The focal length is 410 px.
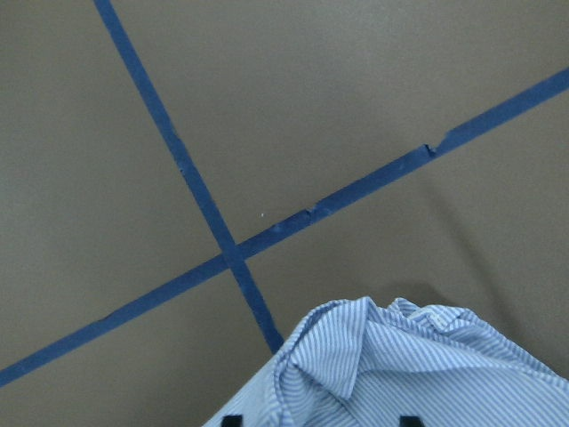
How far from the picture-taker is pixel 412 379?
7.50 inches

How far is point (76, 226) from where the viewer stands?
0.259 metres

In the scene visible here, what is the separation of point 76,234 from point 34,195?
1.57 inches

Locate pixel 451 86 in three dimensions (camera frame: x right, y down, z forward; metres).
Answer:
(0.087, -0.066, 0.216)

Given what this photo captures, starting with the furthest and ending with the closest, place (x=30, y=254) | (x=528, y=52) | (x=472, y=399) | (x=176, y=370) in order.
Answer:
1. (x=30, y=254)
2. (x=176, y=370)
3. (x=528, y=52)
4. (x=472, y=399)

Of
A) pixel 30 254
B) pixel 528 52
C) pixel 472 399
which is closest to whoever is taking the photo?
pixel 472 399

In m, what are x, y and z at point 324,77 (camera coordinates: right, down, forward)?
(0.021, -0.075, 0.230)

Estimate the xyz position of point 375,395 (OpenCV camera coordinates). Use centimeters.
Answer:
(4.3, 8.7, 19.5)

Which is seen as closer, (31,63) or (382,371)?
(382,371)

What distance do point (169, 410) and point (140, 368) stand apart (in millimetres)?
30

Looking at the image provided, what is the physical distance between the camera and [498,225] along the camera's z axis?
0.211 meters

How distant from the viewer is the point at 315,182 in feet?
0.754

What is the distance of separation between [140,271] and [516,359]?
0.684 feet

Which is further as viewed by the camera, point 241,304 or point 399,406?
point 241,304

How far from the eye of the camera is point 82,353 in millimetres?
258

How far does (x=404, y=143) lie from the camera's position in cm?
22.0

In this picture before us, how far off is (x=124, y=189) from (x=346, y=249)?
0.140 m

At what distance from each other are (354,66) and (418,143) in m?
0.055

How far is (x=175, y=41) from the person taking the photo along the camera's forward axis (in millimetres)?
248

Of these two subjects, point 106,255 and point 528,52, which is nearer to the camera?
point 528,52

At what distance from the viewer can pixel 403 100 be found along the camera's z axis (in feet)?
0.724

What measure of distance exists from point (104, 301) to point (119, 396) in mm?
59

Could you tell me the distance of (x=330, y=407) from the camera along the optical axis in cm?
19.6
